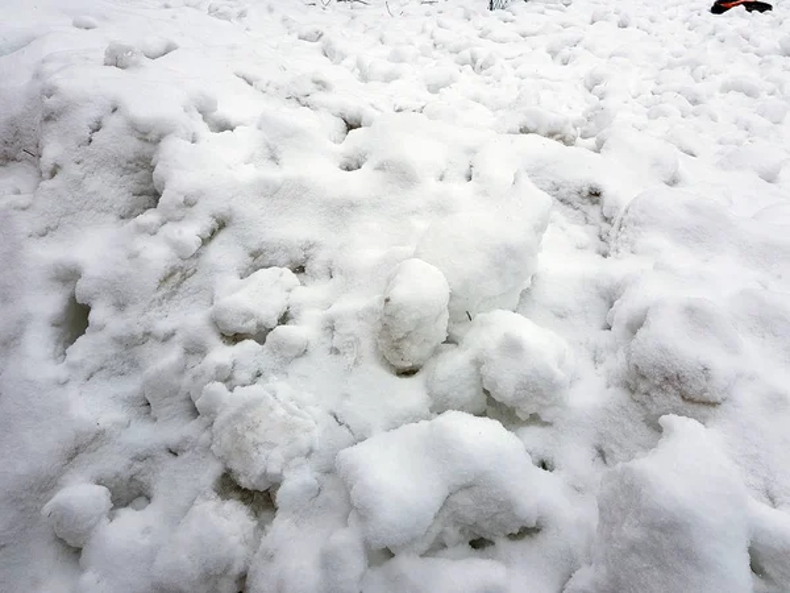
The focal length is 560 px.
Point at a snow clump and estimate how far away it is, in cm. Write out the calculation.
Pixel: (441, 482)
Edge pixels: (349, 488), (539, 477)
Size in the image = sqrt((539 - 349)**2 + (488 - 477)**2) = 190 px
Real size ~ 34.0 cm
Depth = focal length * real size / size in the image = 560 * 34.0 / 190 = 100.2 cm
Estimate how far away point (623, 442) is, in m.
1.112
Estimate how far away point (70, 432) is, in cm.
120.7
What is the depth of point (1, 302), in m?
1.359
